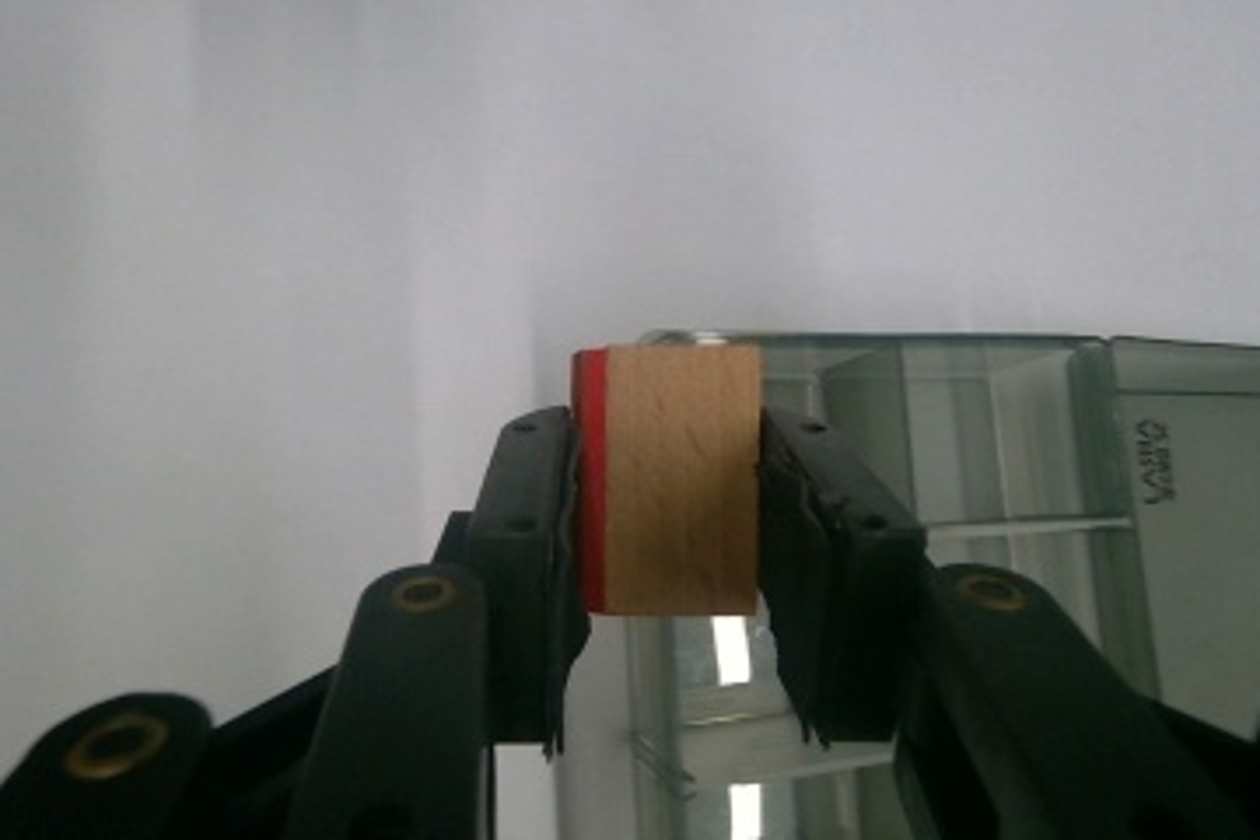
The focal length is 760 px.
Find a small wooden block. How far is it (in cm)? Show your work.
Pixel: (666, 400)
Opposite edges: (666, 348), (666, 614)
Apparent size = 614 - 348 = 266 px
Physical size ≈ 3.0 cm
Depth = focal length × physical size / apparent size = 760 × 3.0 / 266 = 8.6 cm
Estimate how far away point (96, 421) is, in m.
0.177
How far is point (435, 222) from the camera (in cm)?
20.3
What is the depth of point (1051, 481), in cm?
23.7
